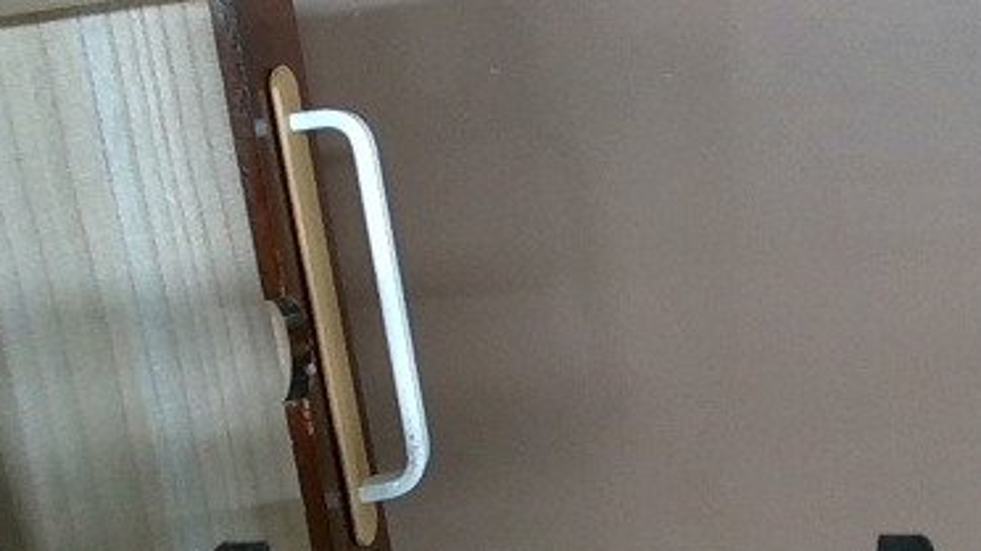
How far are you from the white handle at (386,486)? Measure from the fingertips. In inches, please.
11.9

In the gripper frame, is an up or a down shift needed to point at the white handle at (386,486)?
down

